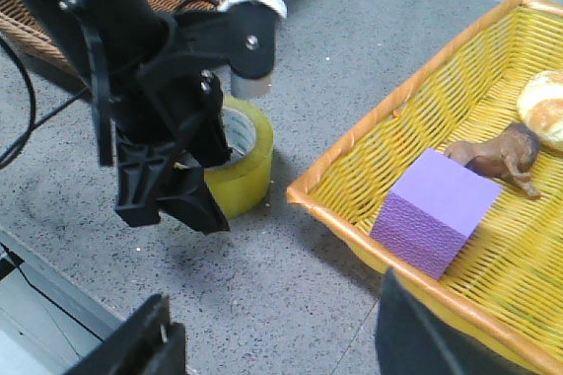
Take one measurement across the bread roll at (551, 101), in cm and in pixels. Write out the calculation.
Real size ~ 7.5 cm
Opposite edges: (551, 70), (551, 148)
Apparent size = 148 - 70 = 78 px
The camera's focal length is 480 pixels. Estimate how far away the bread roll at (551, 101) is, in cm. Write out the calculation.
Depth = focal length * real size / apparent size = 480 * 7.5 / 78 = 46.2 cm
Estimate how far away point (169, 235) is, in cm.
39.8
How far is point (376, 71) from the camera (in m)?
0.555
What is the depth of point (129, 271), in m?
0.374
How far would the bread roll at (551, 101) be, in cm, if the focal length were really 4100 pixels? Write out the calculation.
Depth = focal length * real size / apparent size = 4100 * 7.5 / 78 = 394.2 cm
